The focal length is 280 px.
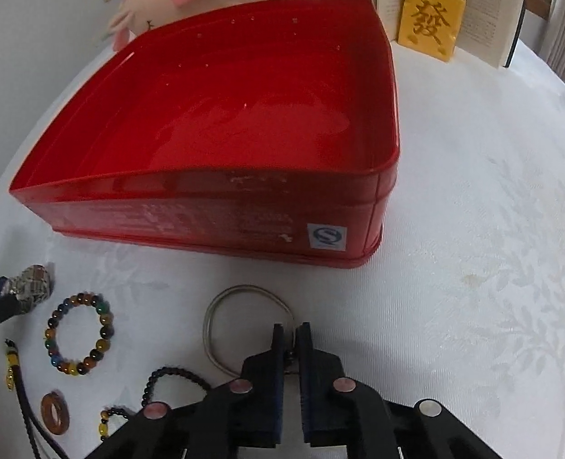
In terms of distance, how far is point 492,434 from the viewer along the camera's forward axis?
75 millimetres

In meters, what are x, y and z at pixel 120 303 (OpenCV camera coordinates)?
(-0.098, 0.042, 0.143)

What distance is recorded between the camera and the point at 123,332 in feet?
0.437

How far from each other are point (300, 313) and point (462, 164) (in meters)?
0.142

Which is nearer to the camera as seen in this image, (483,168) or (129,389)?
(129,389)

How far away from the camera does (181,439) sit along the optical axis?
0.059m

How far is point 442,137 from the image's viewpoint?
0.549ft

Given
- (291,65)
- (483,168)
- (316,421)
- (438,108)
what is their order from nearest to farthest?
(316,421), (483,168), (438,108), (291,65)

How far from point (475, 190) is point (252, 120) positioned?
0.164m

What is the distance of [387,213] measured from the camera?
143 mm

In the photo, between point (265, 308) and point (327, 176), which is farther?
point (265, 308)

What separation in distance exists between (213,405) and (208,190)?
0.227 feet

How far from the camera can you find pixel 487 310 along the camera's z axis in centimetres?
10.7

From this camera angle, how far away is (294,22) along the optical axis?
216 millimetres

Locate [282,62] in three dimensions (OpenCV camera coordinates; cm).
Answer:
(-0.1, -17.1, 24.6)

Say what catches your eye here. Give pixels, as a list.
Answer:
- thin silver bangle [241, 292]
- watch [34, 284]

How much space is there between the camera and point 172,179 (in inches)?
3.59

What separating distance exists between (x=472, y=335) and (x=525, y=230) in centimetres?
8.1
